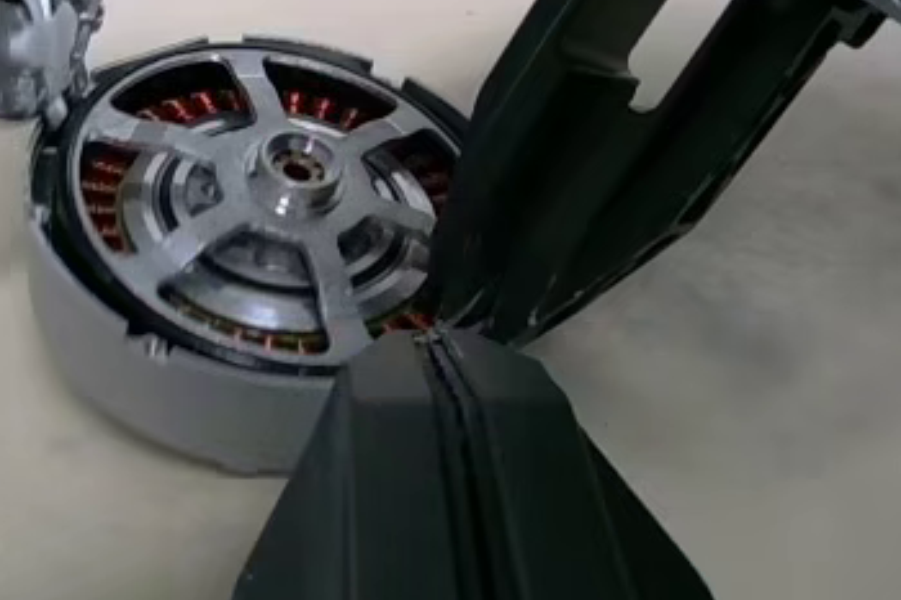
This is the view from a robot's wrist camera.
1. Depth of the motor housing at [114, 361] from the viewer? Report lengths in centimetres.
15.9
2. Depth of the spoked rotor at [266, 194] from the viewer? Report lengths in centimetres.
17.1
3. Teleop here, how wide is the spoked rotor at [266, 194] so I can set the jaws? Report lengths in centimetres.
6.7
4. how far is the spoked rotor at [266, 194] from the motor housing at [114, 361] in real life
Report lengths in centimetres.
3.7
